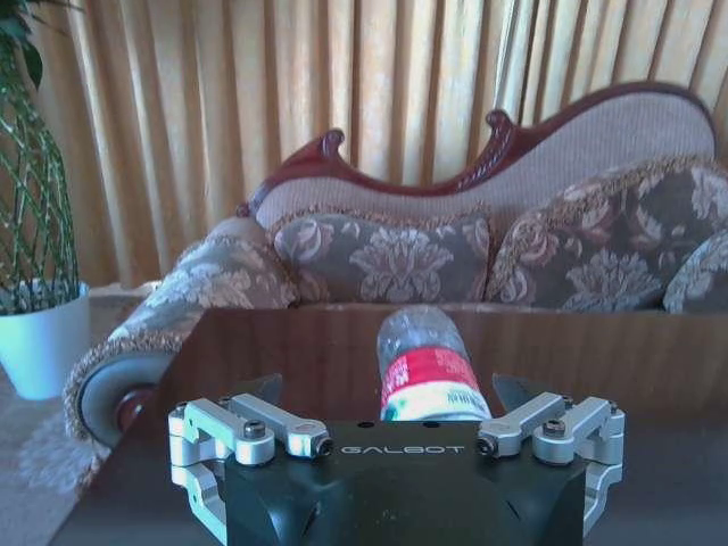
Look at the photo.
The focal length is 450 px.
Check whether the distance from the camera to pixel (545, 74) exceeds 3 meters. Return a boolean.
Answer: false
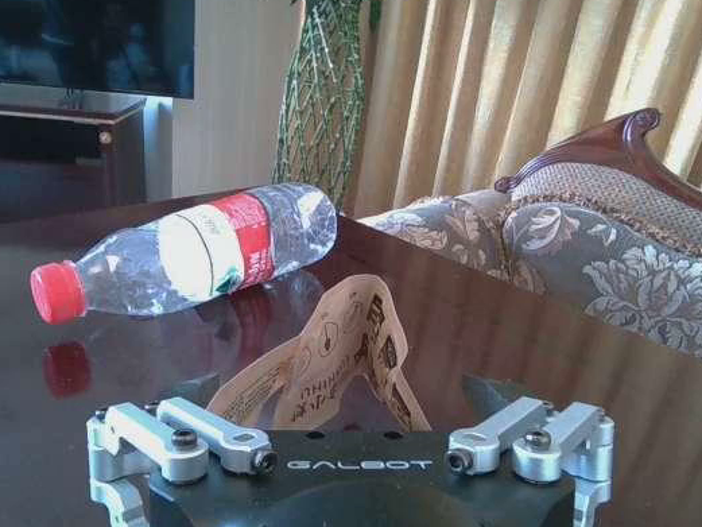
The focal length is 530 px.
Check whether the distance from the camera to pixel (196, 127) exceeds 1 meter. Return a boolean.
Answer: true
